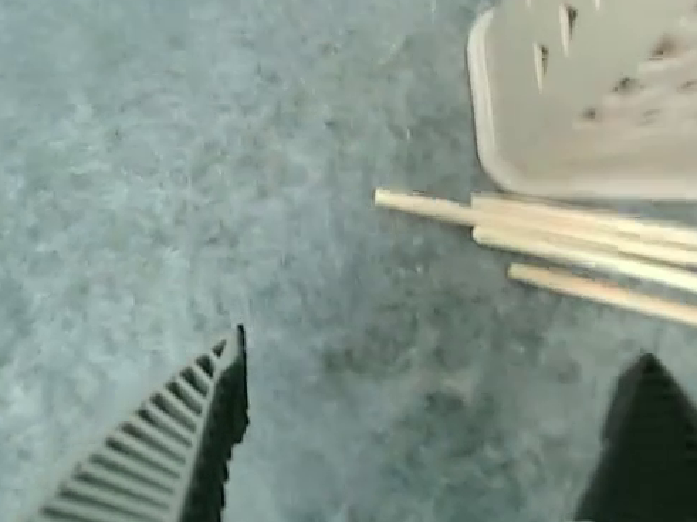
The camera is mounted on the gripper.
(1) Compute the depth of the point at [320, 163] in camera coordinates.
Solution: Estimated at 207 mm.
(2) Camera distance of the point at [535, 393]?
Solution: The camera is 193 mm from the point at [535, 393].
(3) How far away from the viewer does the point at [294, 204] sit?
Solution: About 203 mm from the camera.
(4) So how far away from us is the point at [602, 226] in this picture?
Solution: I'd estimate 205 mm.
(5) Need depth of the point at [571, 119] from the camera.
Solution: Roughly 180 mm from the viewpoint.
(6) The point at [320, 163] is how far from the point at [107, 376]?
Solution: approx 92 mm
